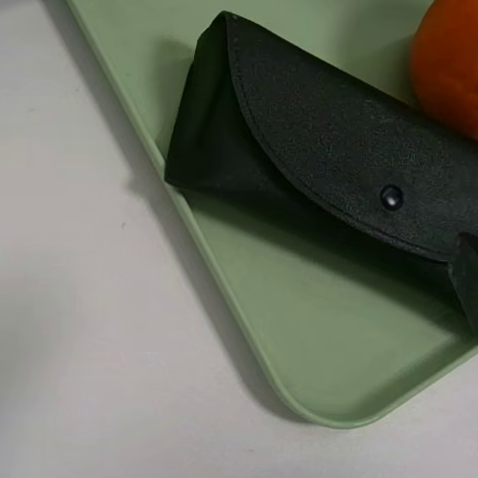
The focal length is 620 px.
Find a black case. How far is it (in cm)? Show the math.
Position in the image: (297, 144)
Edge pixels: (330, 240), (400, 102)
Apparent size = sqrt((400 - 330)^2 + (240 - 102)^2) = 155 px
Real size ≈ 6.2 cm
Depth = focal length * real size / apparent size = 620 * 6.2 / 155 = 24.8 cm
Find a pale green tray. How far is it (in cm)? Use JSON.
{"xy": [357, 340], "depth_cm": 26.5}
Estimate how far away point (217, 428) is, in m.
0.248
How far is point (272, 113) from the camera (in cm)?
23.1
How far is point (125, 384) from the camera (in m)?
0.244
